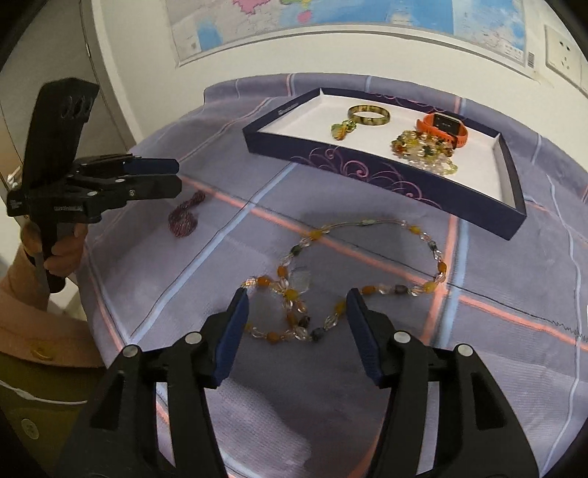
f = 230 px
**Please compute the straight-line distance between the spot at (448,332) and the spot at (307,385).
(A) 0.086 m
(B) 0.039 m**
(A) 0.086 m

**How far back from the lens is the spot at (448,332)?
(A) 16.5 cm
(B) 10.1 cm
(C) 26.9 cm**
(B) 10.1 cm

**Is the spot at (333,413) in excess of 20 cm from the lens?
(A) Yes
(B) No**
(B) No

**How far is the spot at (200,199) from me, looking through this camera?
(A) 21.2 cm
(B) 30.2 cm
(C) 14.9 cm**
(A) 21.2 cm

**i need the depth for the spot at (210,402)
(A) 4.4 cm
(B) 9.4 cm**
(B) 9.4 cm

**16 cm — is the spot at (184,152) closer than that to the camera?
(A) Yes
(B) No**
(B) No

